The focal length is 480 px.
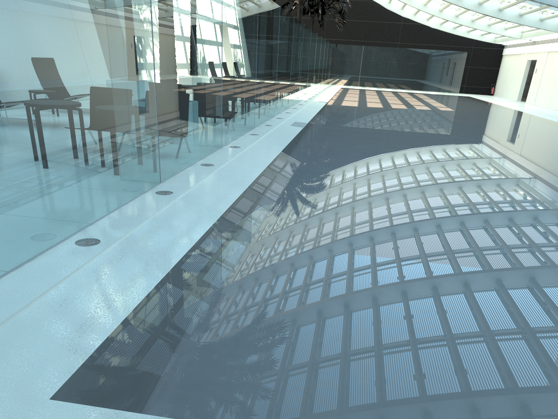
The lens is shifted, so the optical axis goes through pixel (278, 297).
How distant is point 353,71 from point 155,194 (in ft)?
108

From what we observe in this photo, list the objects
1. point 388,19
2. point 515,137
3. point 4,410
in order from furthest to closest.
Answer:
point 388,19 → point 515,137 → point 4,410

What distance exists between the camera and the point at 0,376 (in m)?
2.32

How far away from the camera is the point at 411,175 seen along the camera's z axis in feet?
23.9

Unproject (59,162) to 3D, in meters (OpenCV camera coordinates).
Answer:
(-1.72, -1.06, 3.72)

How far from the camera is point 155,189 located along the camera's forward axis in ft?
18.1

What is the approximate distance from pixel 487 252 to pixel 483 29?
29.0 metres

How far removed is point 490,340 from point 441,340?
1.06 feet

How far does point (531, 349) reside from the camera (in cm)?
286

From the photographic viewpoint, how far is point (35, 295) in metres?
3.02

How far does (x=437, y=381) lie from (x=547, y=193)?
5.47 m

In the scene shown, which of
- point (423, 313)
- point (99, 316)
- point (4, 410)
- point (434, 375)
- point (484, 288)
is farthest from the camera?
point (484, 288)

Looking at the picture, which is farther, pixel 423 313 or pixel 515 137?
pixel 515 137

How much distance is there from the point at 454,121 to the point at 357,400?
15.6 m

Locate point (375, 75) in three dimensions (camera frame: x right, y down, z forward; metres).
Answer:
(6.85, -15.85, 33.81)

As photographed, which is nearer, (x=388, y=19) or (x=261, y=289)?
(x=261, y=289)

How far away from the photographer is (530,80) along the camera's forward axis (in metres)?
33.6

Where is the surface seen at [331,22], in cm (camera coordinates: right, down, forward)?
(372, -1967, 3398)

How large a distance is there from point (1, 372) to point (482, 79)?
38917 millimetres

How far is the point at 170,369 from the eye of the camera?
2477 millimetres

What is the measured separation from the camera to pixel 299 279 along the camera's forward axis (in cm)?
359

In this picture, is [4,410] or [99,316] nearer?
[4,410]

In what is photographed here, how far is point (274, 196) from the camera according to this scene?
18.7 feet
